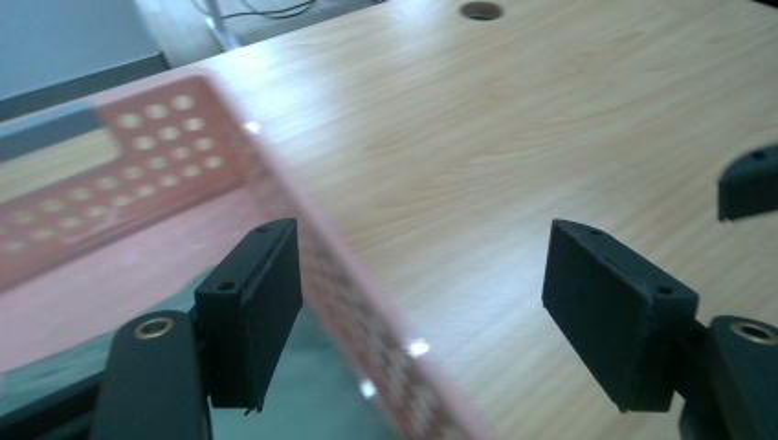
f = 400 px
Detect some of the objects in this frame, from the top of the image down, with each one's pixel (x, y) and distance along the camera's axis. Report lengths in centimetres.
- pink plastic basket: [88, 252]; 25.1 cm
- green cloth: [314, 395]; 19.6 cm

